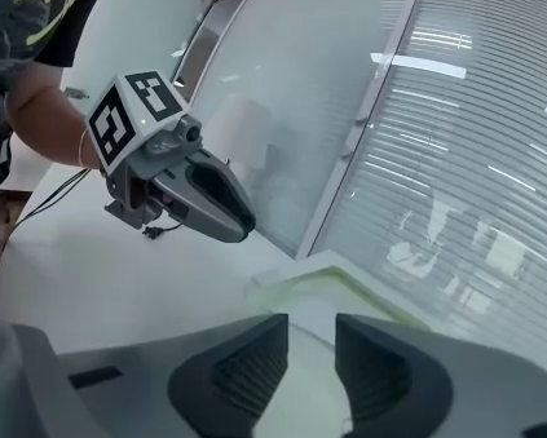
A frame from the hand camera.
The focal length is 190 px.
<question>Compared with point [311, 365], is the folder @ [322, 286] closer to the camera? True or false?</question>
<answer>false</answer>
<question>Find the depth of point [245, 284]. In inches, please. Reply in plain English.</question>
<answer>The depth of point [245, 284] is 13.7 in.</answer>
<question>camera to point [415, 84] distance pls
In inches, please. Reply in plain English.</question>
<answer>The camera sees point [415, 84] at a depth of 12.3 in.</answer>
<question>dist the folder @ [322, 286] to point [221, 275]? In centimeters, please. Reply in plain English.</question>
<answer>As the crow flies, the folder @ [322, 286] to point [221, 275] is 19.7 cm.</answer>
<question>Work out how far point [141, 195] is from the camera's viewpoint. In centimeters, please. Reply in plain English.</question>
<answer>From where the picture was taken, point [141, 195] is about 18.0 cm away.</answer>
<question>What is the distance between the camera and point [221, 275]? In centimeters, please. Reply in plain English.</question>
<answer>Along the camera's viewing axis, point [221, 275] is 35.2 cm out.</answer>
